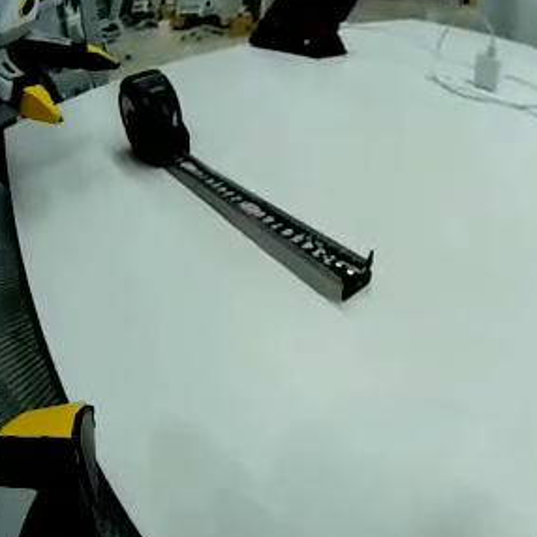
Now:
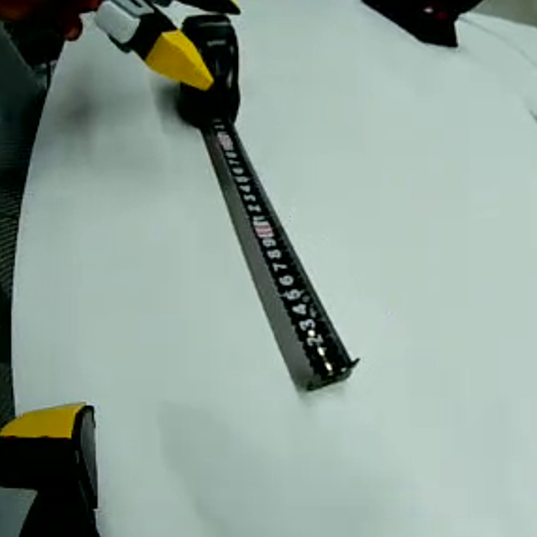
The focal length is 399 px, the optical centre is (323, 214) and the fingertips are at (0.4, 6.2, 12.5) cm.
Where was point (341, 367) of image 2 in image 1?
[361, 269]
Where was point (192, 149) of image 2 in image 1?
[162, 183]
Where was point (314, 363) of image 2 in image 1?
[339, 274]
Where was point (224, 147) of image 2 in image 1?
[190, 171]
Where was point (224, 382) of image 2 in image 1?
[265, 320]
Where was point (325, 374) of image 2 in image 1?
[350, 280]
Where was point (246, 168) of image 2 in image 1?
[215, 176]
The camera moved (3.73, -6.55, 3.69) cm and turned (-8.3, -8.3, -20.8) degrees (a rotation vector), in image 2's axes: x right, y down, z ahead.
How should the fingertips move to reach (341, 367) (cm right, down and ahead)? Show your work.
In image 1: (361, 269)
Lens distortion: small
With the camera's turn undone = (361, 269) rotated by (8.3, 8.3, 20.8) degrees = (407, 233)
Shift in y = 233 - 367 = -134 px
Pixels from centre = 233 - 214 = 19 px
Depth = (focal length · move down - pixels from centre · move ahead) / shift = (399 · (-6.55) - 19 · 3.69) / (-134) = (-2613.45 - 70.11) / (-134) = -2683.56 / (-134) = 20.0 cm
Right of the camera ≈ 0.9 cm
Down from the camera ≈ 8.1 cm
From the fingertips = (right, down, depth) - fingertips = (0.9, 8.1, 20.0) - (0.4, 6.2, 12.5) = (0.5, 1.9, 7.5) cm
Would the fingertips close on that exact spot? no
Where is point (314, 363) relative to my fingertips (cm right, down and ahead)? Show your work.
In image 1: (339, 274)
Lens distortion: small
With the camera's turn undone = (339, 274) rotated by (8.3, 8.3, 20.8) degrees = (384, 229)
Shift in y = 229 - 363 = -134 px
Pixels from centre = 229 - 214 = 15 px
Depth = (focal length · move down - pixels from centre · move ahead) / shift = (399 · (-6.55) - 15 · 3.69) / (-134) = (-2613.45 - 55.35) / (-134) = -2668.8 / (-134) = 19.9 cm
Right of the camera ≈ -0.5 cm
Down from the camera ≈ 7.8 cm
From the fingertips = (right, down, depth) - fingertips = (-0.5, 7.8, 19.9) - (0.4, 6.2, 12.5) = (-0.9, 1.6, 7.4) cm
Would the fingertips close on that exact spot? no
